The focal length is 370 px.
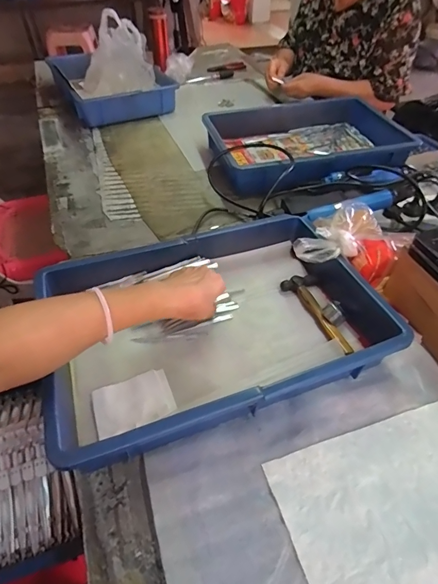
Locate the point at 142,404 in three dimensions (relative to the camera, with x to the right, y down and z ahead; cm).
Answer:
(-9.2, 13.5, 44.5)

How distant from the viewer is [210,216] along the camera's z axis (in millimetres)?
738

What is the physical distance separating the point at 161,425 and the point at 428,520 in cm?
29.0

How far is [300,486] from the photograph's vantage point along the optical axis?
40.0 cm

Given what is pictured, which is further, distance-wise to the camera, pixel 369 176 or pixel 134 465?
pixel 369 176

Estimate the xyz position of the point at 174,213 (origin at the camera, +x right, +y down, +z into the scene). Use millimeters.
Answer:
(-90, -160, 752)

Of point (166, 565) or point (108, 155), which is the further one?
point (108, 155)

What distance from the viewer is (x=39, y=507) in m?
0.488

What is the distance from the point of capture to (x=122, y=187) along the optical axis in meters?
0.830

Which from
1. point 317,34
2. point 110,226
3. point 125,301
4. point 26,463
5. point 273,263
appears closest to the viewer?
point 125,301

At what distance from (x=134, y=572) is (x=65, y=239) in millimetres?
537

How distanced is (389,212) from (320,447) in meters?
0.480

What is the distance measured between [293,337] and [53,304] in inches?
12.78

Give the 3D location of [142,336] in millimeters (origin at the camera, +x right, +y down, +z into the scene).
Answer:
(-109, 63, 529)

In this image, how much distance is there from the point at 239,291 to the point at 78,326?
0.955 feet

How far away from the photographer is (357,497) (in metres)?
0.392

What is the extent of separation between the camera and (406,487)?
39.9 cm

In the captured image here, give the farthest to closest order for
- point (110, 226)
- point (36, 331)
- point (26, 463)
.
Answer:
point (110, 226), point (26, 463), point (36, 331)

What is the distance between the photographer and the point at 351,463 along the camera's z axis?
41.6 cm

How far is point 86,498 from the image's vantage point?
0.394m

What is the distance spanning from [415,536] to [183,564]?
0.230 m

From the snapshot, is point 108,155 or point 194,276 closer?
point 194,276

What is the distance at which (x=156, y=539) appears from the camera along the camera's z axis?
0.367m
